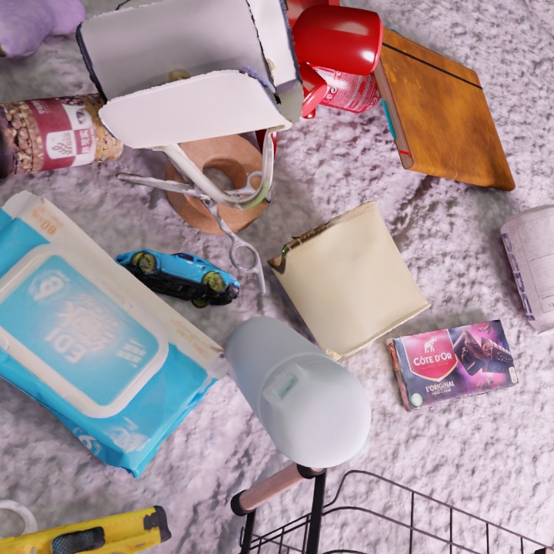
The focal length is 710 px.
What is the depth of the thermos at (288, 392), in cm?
51.0
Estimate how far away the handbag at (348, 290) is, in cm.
65.2
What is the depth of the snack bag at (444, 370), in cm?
72.7
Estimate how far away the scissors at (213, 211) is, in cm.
60.1
